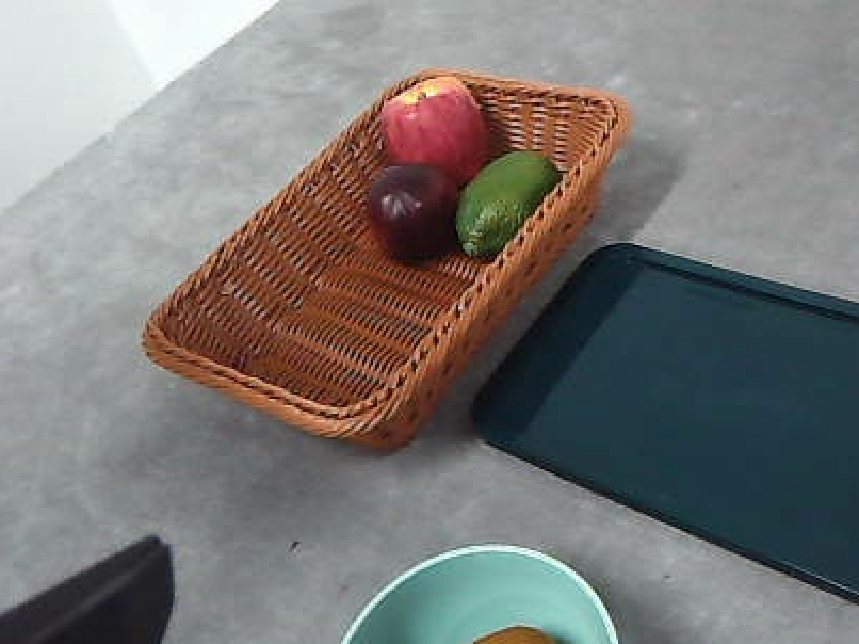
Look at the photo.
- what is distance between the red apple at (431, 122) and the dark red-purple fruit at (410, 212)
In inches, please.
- Around 2.8 in.
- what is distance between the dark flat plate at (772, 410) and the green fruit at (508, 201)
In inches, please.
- Around 7.9 in.
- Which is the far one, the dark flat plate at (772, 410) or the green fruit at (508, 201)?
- The green fruit, it's more distant.
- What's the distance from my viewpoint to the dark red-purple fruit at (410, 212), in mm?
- The depth is 590 mm.
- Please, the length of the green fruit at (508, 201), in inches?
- I'd put the green fruit at (508, 201) at 3.0 in.
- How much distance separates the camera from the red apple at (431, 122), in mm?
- About 622 mm.
